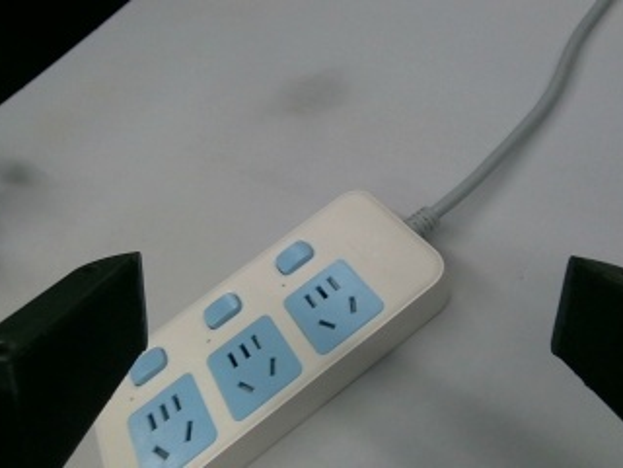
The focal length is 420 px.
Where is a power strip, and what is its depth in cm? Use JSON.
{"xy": [267, 346], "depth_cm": 18.1}
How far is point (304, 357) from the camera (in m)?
0.173
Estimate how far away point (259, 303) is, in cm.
19.5
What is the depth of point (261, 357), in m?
0.179
